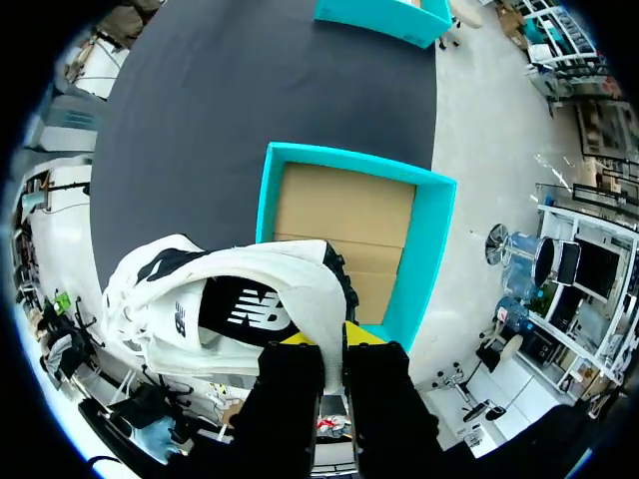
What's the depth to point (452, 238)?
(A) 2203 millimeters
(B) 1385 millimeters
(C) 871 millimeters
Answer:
B
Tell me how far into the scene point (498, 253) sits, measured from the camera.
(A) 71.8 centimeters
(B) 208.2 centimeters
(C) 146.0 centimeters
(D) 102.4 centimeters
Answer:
C
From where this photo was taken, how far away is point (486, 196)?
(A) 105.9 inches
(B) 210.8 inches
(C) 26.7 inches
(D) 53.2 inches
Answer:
D
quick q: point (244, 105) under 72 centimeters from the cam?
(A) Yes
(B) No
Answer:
A
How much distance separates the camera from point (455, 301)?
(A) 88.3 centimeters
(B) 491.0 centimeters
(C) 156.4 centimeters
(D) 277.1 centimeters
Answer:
C
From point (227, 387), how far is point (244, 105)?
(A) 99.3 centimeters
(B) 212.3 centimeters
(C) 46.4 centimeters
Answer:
B
